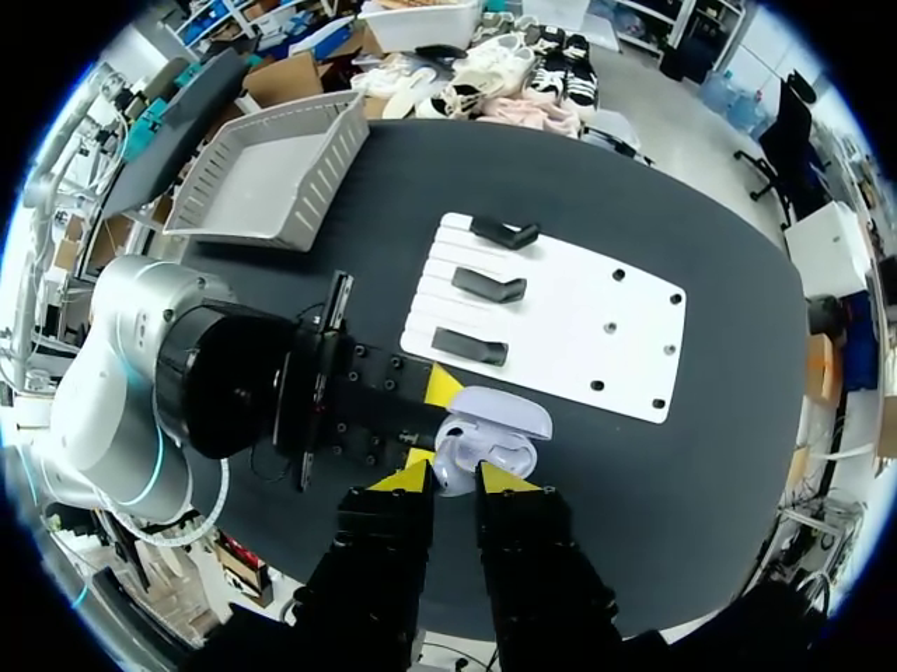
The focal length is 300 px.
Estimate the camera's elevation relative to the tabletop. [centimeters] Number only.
29.4
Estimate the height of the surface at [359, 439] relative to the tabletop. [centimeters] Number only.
14.7
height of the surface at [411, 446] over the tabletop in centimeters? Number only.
14.7
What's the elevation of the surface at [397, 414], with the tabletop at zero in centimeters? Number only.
14.8
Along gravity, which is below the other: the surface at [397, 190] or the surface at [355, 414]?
surface at [397, 190]
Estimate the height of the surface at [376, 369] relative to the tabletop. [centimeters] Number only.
14.8
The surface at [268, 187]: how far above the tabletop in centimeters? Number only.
0.0
